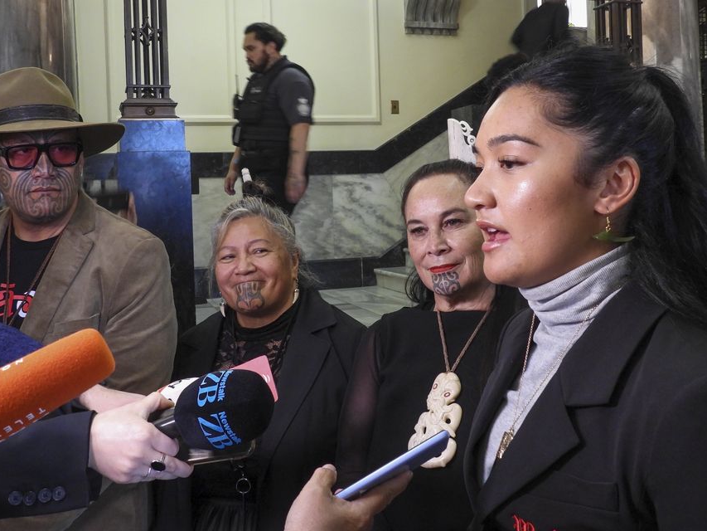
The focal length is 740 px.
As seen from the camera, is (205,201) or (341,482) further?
(205,201)

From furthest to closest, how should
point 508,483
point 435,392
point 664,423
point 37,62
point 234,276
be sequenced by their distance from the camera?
point 37,62 → point 234,276 → point 435,392 → point 508,483 → point 664,423

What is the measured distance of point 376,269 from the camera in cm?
916

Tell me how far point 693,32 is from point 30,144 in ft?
12.9

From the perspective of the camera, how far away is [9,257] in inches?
104

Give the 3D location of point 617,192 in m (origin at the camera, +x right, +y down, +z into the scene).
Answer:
(0.48, -0.13, 1.34)

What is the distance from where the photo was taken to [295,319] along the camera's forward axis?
113 inches

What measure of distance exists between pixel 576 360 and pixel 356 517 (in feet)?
1.64

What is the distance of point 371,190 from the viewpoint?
9383 millimetres

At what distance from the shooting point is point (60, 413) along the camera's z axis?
185cm

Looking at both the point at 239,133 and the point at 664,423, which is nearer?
the point at 664,423

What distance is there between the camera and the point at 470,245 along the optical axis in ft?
7.59

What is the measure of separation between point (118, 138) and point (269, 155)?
7.84 ft

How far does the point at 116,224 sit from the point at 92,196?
154cm

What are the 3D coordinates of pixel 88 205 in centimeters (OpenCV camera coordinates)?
(-97, -22, 271)

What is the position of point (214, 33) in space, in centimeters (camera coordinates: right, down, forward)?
(-166, -276, 887)

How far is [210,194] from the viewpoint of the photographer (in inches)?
340

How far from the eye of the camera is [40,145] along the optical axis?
8.75ft

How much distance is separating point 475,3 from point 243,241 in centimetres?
827

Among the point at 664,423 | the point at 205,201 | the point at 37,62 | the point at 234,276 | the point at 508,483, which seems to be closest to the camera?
the point at 664,423

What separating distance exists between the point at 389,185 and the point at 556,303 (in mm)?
8160

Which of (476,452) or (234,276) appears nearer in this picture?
(476,452)

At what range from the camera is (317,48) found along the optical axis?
30.5 ft
